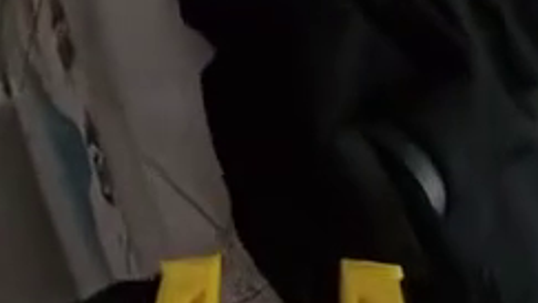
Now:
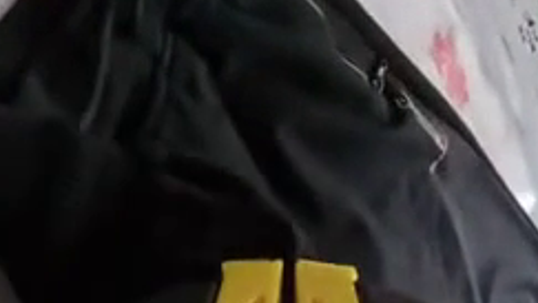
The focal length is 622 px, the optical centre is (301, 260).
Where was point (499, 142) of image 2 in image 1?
out of view
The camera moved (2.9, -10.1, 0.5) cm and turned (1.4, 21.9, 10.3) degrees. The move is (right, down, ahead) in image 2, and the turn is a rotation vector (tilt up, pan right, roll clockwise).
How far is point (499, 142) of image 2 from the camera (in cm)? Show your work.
Match in image 1: out of view, so can't triangulate
Depth by eye ~ 68.3 cm
